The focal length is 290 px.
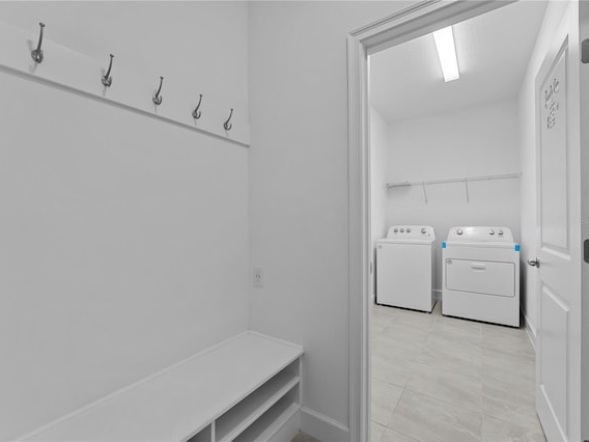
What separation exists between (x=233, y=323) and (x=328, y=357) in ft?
1.79

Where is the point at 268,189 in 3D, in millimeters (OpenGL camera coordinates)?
(-152, 178, -1620)

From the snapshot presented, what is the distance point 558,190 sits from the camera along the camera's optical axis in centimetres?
126

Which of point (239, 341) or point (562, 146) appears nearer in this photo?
point (562, 146)

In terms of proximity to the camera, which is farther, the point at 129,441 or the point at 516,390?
the point at 516,390

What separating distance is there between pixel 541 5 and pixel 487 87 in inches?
50.3

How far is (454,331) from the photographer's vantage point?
9.25ft

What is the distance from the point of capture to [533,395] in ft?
5.85

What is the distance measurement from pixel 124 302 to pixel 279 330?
2.60 feet

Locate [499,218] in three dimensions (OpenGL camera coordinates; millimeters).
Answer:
(2457, 30, -3550)

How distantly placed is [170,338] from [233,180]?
85 centimetres

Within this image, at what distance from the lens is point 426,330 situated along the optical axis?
2.84m

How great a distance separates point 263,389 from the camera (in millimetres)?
1376

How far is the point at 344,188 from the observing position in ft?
4.51

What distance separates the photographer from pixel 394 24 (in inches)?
49.2

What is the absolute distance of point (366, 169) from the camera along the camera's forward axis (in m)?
1.35

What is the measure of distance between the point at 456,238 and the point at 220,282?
314 cm

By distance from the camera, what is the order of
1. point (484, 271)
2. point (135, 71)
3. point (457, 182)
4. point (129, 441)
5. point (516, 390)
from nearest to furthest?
1. point (129, 441)
2. point (135, 71)
3. point (516, 390)
4. point (484, 271)
5. point (457, 182)

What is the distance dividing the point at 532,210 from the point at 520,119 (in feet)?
4.37

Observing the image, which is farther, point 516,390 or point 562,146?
point 516,390

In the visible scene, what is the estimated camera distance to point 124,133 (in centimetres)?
113

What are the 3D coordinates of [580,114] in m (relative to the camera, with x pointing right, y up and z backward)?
(0.99, 0.37, -1.03)

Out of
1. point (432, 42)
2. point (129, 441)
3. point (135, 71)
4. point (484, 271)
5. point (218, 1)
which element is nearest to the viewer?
point (129, 441)
